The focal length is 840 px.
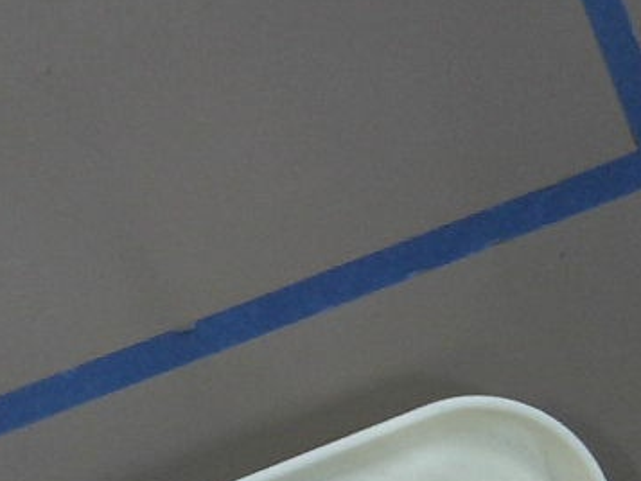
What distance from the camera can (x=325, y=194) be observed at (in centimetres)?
22.2

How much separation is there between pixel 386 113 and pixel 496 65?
0.031m

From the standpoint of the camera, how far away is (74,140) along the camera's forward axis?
0.732 feet

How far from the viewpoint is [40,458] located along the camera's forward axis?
0.218 metres

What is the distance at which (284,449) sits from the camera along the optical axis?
0.714 feet

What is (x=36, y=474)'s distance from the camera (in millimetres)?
217

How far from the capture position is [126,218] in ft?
0.728

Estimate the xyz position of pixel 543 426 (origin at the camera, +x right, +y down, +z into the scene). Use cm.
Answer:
(5.6, 4.7, 20.8)

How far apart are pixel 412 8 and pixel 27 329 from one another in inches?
5.19

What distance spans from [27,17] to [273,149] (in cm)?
7.3

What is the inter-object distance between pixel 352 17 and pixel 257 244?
2.55 inches

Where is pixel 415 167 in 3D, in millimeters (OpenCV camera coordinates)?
(25, -19, 223)

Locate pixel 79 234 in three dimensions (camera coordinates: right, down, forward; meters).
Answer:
(-0.063, -0.002, 0.222)

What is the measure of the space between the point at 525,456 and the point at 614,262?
5.6cm

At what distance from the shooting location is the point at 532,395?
0.717ft

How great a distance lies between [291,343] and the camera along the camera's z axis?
0.720 ft

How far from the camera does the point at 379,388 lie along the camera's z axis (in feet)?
0.717
